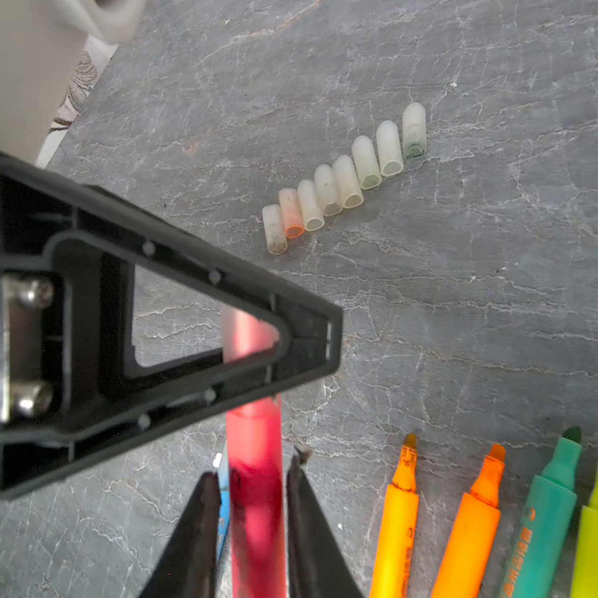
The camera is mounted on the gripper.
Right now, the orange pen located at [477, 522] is 130 mm from the gripper tips.
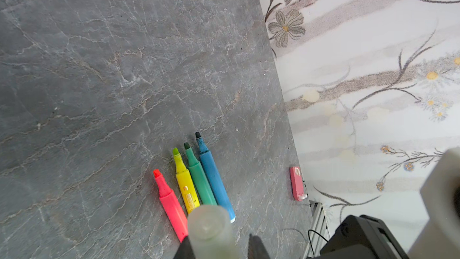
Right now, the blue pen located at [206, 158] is 179 mm from the gripper tips.
